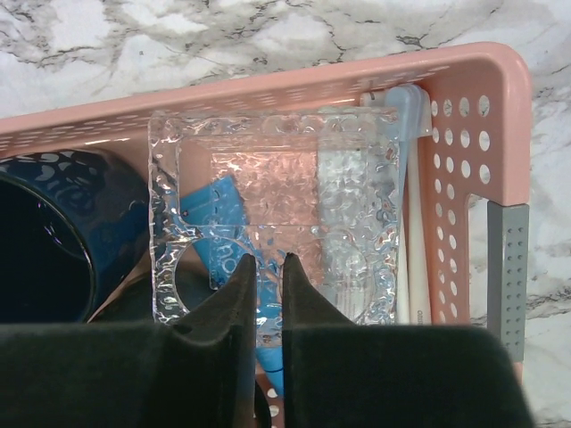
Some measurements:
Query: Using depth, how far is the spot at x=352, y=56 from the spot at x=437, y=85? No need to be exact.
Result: 2 in
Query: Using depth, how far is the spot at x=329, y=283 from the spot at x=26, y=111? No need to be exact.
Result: 9 in
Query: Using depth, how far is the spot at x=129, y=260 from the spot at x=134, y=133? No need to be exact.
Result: 3 in
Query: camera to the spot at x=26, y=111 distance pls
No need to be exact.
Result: 9 in
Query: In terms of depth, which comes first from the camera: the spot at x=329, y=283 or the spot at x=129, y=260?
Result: the spot at x=329, y=283
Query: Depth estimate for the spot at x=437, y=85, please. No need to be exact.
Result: 7 in
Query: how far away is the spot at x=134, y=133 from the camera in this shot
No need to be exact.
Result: 9 in
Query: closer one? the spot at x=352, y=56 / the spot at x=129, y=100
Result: the spot at x=129, y=100
